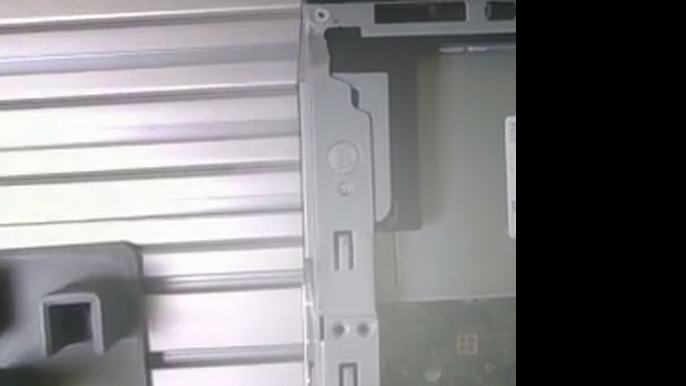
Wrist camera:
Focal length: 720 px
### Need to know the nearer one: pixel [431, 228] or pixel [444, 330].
pixel [431, 228]

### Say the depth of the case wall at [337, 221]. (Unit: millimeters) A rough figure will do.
206mm

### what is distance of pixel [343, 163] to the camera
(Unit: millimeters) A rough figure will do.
207mm

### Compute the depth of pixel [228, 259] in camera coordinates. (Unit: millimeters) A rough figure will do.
378mm

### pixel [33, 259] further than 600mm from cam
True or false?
false

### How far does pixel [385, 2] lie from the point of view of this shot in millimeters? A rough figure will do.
210mm

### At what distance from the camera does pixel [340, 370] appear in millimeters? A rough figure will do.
206mm

